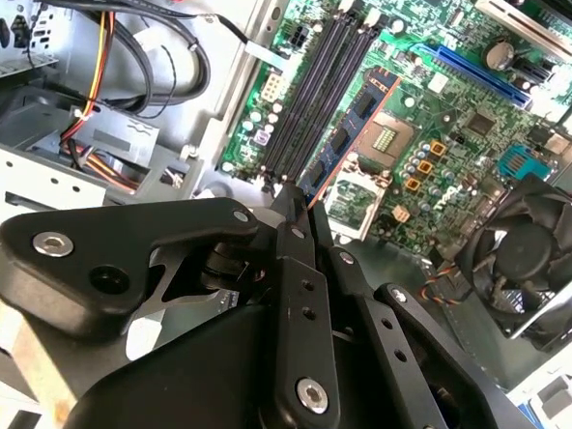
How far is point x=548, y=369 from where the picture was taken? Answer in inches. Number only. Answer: 9.5
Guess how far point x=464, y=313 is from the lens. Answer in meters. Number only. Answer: 0.325
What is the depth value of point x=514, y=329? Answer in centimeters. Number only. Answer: 24.9
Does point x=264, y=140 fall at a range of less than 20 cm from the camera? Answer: no
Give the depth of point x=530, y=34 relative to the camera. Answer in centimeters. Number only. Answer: 28.0
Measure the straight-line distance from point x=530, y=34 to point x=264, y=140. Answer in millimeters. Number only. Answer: 213
